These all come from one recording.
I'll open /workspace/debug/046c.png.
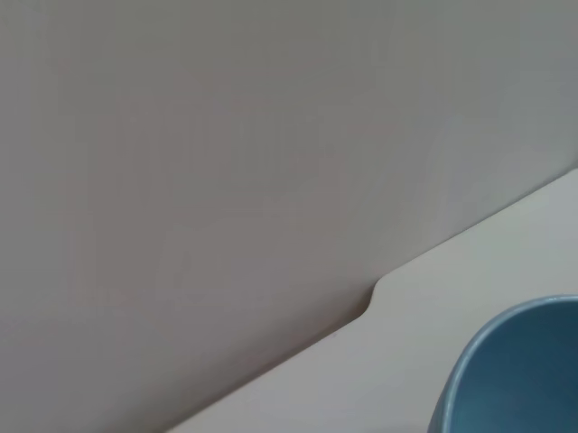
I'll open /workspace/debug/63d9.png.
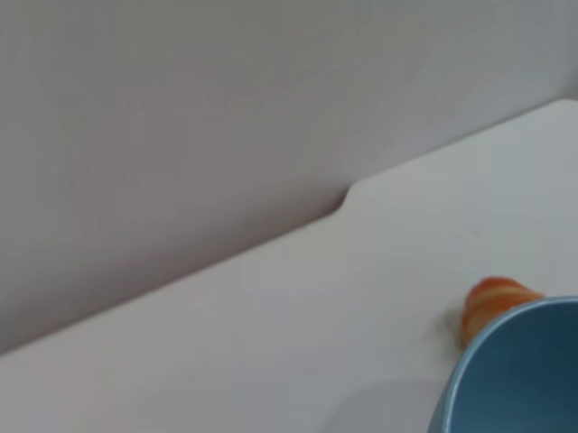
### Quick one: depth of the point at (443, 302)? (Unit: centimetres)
37.7

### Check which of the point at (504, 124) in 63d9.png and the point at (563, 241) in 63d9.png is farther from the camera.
point at (504, 124) in 63d9.png

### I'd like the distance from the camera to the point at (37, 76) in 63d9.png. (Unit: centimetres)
25.4

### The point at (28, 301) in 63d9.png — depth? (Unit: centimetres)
32.6

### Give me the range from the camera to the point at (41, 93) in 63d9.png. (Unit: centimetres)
26.0

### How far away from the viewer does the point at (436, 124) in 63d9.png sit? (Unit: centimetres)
51.7

